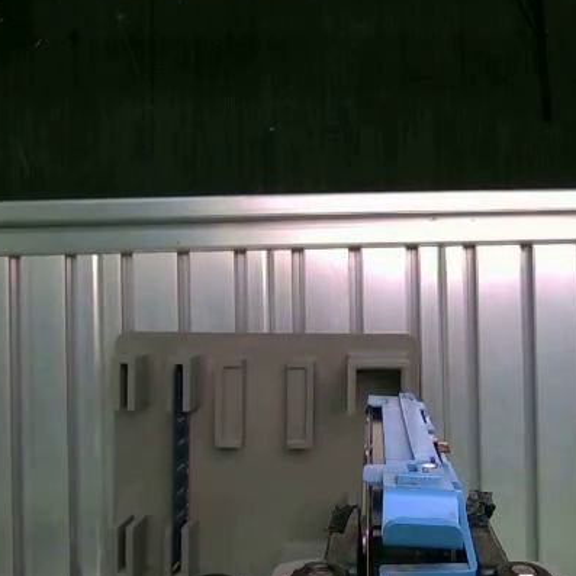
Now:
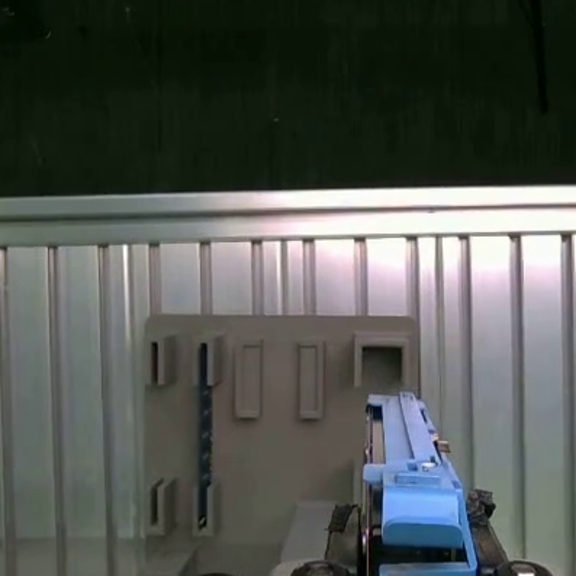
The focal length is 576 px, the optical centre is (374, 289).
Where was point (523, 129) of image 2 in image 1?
[525, 139]
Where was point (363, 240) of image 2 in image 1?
[358, 249]
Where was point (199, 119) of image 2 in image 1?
[192, 129]
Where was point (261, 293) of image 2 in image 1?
[245, 309]
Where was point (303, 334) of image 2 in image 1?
[292, 354]
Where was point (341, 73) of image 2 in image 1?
[338, 81]
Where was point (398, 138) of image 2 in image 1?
[397, 148]
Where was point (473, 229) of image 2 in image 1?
[480, 238]
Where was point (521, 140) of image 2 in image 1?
[524, 149]
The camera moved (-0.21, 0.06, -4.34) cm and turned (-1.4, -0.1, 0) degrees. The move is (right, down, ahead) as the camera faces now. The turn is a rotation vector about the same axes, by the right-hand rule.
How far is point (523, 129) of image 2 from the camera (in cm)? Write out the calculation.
Match in image 1: (525, 139)
Lens distortion: small
With the camera's turn undone = (525, 139) rotated by (1.4, 0.1, 0) degrees = (527, 124)
Shift in y = 124 - 129 = -5 px, too small to triangulate
Estimated depth ≈ 125.6 cm
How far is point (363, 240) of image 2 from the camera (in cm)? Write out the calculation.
Match in image 1: (358, 249)
Lens distortion: small
With the camera's turn undone = (358, 249) rotated by (1.4, 0.1, 0) degrees = (359, 235)
Shift in y = 235 - 240 = -5 px, too small to triangulate
Estimated depth ≈ 44.1 cm
